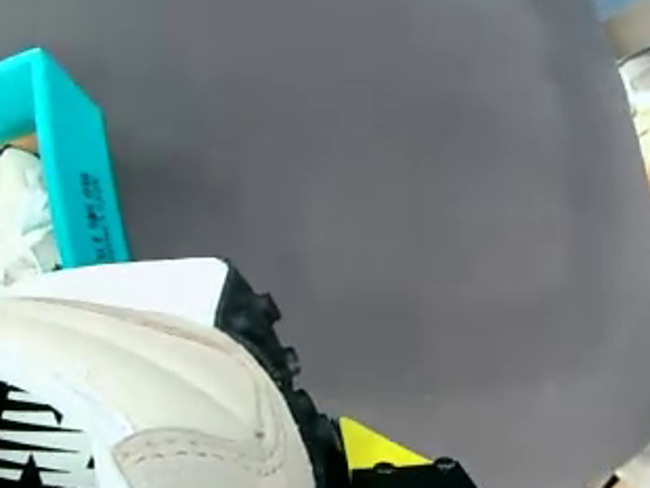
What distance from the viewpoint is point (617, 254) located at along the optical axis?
0.479 m

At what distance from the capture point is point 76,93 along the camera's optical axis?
298 mm

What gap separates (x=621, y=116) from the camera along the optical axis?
485 mm

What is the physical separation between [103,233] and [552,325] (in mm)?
465

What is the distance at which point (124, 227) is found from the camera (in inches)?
14.48

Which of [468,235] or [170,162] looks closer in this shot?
[170,162]

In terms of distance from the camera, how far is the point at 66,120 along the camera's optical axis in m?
0.266

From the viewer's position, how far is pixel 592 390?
47.2cm

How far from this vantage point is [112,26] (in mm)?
362

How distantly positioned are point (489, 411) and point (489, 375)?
0.043m

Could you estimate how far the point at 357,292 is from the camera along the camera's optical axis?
40.9 cm

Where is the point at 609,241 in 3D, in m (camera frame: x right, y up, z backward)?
(0.357, 0.004, -0.475)

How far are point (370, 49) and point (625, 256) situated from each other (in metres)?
0.411

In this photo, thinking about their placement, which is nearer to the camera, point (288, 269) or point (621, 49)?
point (288, 269)

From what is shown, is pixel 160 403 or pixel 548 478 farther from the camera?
pixel 548 478

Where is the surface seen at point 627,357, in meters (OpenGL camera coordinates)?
(0.413, -0.150, -0.486)

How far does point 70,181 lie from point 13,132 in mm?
146

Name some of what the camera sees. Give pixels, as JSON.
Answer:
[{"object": "shoe", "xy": [34, 430]}]
